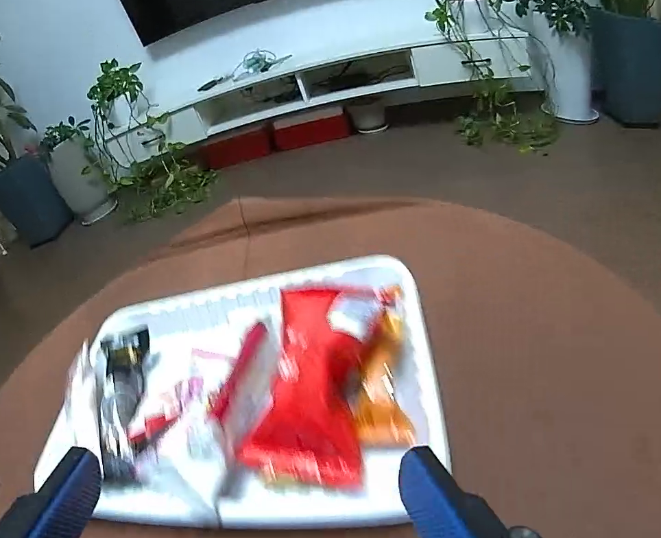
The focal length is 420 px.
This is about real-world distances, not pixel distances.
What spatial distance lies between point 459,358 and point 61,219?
2433 millimetres

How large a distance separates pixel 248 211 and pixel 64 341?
0.26 m

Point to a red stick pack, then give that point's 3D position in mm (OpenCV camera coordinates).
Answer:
[247,368], at (-50, 60, 246)

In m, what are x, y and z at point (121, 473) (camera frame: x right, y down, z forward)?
(-0.133, 0.131, 0.224)

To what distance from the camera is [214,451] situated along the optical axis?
0.20 metres

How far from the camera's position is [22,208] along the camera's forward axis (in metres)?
1.89

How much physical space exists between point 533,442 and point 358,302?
0.441ft

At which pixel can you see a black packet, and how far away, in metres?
[124, 355], 0.303 metres

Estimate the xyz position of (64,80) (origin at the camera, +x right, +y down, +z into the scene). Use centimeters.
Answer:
(-135.4, -110.5, 180.1)

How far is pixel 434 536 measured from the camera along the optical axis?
0.08m

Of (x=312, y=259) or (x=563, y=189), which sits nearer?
(x=312, y=259)

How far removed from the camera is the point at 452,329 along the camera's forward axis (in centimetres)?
29.7

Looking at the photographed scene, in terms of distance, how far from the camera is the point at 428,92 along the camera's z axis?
1.91 metres

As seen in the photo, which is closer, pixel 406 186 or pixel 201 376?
pixel 201 376

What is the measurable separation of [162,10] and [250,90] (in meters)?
0.62

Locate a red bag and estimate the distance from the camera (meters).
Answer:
[308, 396], 0.205 meters

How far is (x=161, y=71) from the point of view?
73.40 inches

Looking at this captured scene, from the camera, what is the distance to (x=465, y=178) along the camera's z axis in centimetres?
141.4

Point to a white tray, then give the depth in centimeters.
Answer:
(419,341), 25.0 centimeters

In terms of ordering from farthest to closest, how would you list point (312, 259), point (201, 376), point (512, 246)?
1. point (312, 259)
2. point (512, 246)
3. point (201, 376)

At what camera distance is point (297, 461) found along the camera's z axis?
20.7 cm
